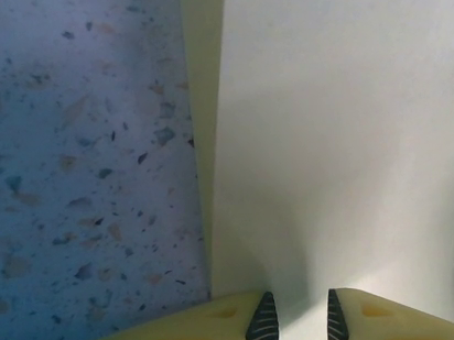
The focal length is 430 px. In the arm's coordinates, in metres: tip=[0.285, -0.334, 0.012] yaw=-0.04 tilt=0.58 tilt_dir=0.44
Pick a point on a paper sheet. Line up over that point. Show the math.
Paper sheet: pixel (379, 107)
Spot straight below the gripper: (292, 304)
Error right in the picture ≈ 0.019 m
Error up in the picture ≈ 0.043 m
Picture right, in the arm's axes = (cos(yaw), sin(yaw)) = (cos(-0.04), sin(-0.04)) = (0.999, -0.040)
Picture up, in the arm's axes = (-sin(yaw), cos(yaw)) = (0.040, 0.999)
Move = error right × picture right + error up × picture up = 0.019 × (0.999, -0.040) + 0.043 × (0.040, 0.999) = (0.021, 0.042) m
Goal = tip + move = (0.285, -0.334) + (0.021, 0.042) = (0.306, -0.292) m
Length of the move = √(0.021² + 0.042²) = 0.047 m
Already lined up (within 0.02 m)? 0.047 ≥ 0.02, so no
